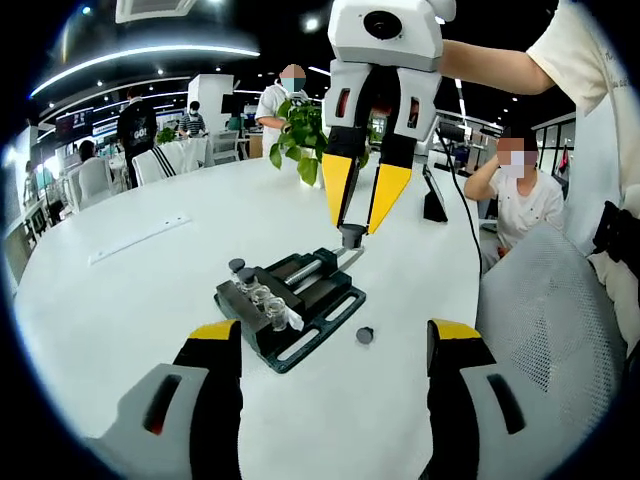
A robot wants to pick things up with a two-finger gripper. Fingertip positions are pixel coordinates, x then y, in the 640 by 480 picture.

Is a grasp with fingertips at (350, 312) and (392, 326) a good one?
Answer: No

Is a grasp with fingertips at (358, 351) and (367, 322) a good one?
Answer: Yes

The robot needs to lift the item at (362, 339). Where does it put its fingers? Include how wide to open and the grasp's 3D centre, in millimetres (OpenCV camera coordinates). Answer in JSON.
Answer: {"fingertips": [[346, 331], [381, 342]], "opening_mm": 41, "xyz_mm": [39, 114, 207]}

